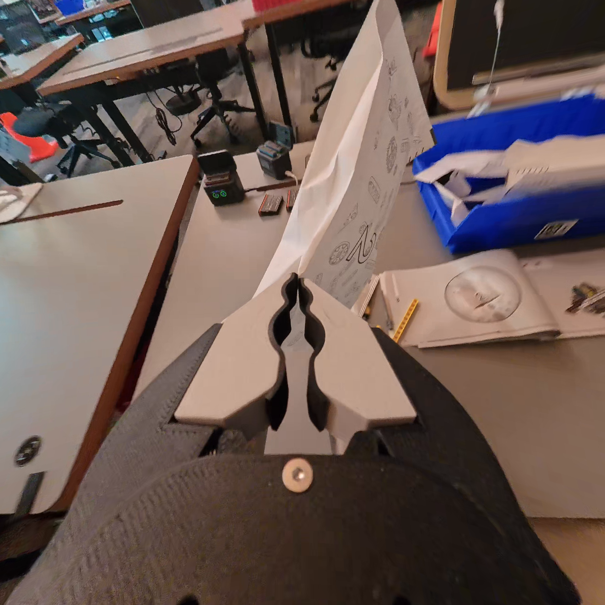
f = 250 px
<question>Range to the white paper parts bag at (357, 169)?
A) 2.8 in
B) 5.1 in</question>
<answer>B</answer>
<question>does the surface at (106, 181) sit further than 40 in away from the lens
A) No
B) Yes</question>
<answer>A</answer>
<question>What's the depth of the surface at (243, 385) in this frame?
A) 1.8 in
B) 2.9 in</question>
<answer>B</answer>
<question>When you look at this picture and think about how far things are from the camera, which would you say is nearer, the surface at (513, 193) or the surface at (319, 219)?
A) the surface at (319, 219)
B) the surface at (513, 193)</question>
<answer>A</answer>
